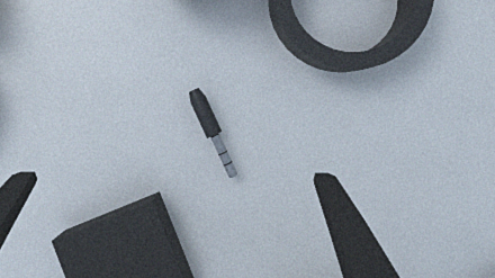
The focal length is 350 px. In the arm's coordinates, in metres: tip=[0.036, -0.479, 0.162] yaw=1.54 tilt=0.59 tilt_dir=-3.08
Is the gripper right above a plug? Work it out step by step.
Plug: at (212, 128)
Going straight down, the gripper lands at: (204, 135)
Gap right in the picture ≈ 0.006 m
Gap up in the picture ≈ 0.005 m
Picture right, in the arm's axes = (cos(yaw), sin(yaw)) = (cos(1.54), sin(1.54)) = (0.031, 1.000)
Picture up, in the arm's axes = (-sin(yaw), cos(yaw)) = (-1.000, 0.031)
Move = gap right × picture right + gap up × picture up = 0.006 × (0.031, 1.000) + 0.005 × (-1.000, 0.031) = (-0.005, 0.006) m
New position = tip + move = (0.036, -0.479) + (-0.005, 0.006) = (0.031, -0.473) m
Distance to move = √((-0.005)² + 0.006²) = 0.008 m
Lined up (within 0.02 m)? 0.008 < 0.02, so yes
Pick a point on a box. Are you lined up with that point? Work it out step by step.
Box: at (125, 267)
Going straight down, the gripper lands at: (204, 135)
Gap right in the picture ≈ -0.046 m
Gap up in the picture ≈ -0.079 m
Picture right, in the arm's axes = (cos(yaw), sin(yaw)) = (cos(1.54), sin(1.54)) = (0.031, 1.000)
Picture up, in the arm's axes = (-sin(yaw), cos(yaw)) = (-1.000, 0.031)
Move = gap right × picture right + gap up × picture up = -0.046 × (0.031, 1.000) + (-0.079) × (-1.000, 0.031) = (0.078, -0.048) m
New position = tip + move = (0.036, -0.479) + (0.078, -0.048) = (0.114, -0.527) m
Distance to move = √(0.078² + (-0.048)²) = 0.092 m
Lined up (within 0.02 m)? 0.092 ≥ 0.02, so no
